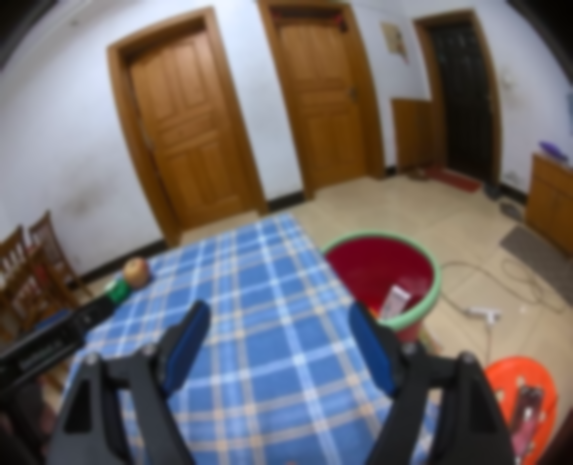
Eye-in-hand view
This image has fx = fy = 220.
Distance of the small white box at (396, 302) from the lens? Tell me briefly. Approximately 0.45m.
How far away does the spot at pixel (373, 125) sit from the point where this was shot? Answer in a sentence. It's 1.87m away.
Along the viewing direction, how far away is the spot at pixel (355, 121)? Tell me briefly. 1.98m or so.
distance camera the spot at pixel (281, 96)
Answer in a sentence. Its depth is about 1.52m.
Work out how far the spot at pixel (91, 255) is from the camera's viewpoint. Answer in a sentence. It's 1.62m away.
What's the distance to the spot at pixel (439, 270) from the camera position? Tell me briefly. Close to 0.29m.
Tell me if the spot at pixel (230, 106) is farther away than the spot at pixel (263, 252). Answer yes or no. Yes.
